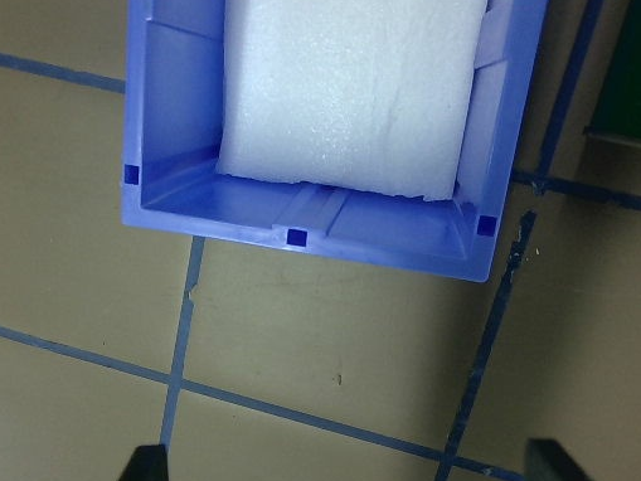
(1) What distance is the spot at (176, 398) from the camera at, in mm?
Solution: 511 millimetres
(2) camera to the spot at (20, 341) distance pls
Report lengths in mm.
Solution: 520 millimetres
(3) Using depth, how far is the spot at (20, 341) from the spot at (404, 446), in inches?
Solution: 13.9 inches
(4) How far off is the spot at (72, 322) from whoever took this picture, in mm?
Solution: 504 millimetres
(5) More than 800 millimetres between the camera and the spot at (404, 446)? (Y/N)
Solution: N
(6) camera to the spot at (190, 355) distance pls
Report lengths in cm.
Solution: 49.7 centimetres
